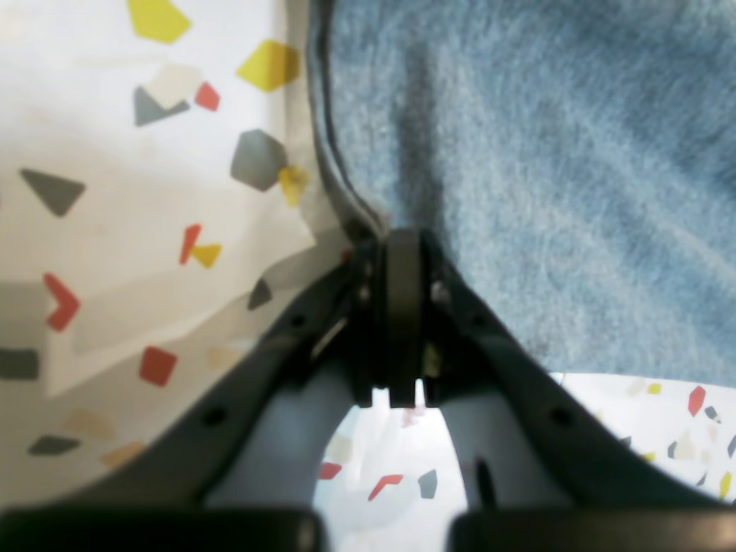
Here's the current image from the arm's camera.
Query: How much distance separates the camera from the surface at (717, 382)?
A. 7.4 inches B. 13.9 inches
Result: A
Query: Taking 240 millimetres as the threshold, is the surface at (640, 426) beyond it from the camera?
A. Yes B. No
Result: B
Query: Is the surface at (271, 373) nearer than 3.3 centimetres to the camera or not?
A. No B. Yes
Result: A
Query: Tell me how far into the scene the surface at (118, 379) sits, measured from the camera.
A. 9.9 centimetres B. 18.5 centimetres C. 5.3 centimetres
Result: A
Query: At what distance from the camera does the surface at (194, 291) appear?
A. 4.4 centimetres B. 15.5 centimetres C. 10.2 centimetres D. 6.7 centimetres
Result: C
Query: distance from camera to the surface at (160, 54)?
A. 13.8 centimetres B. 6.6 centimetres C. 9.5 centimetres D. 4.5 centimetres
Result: C
